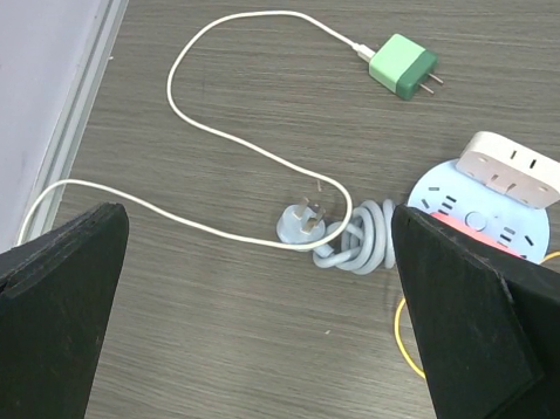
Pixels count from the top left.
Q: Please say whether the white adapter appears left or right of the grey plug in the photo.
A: Right.
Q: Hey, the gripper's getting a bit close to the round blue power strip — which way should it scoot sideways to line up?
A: Right.
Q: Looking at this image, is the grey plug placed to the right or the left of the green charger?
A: Left.
